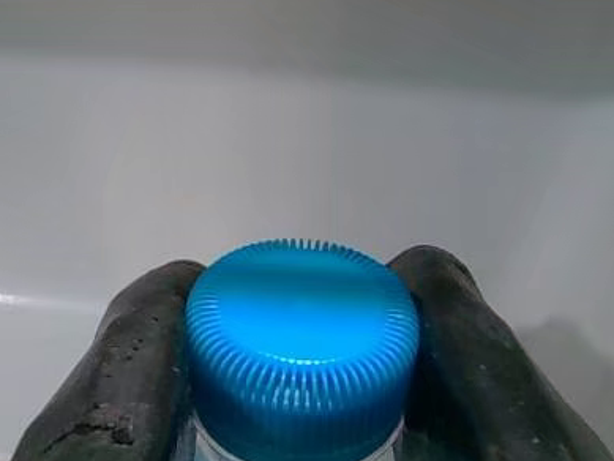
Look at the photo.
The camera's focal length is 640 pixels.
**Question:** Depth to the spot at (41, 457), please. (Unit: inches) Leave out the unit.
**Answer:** 2.3

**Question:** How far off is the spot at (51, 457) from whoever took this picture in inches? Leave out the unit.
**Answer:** 2.2

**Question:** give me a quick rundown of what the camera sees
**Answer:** Two dark, worn gripper fingers are holding an object with a shiny blue ribbed cap. The background is a plain, smooth whitish-grey surface with a darker band across the top.

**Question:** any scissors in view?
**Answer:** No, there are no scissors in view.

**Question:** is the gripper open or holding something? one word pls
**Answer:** Holding

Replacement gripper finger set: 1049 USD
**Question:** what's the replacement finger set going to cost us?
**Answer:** The replacement gripper finger set costs 1049 USD.

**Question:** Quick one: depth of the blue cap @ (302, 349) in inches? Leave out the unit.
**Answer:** 2.8

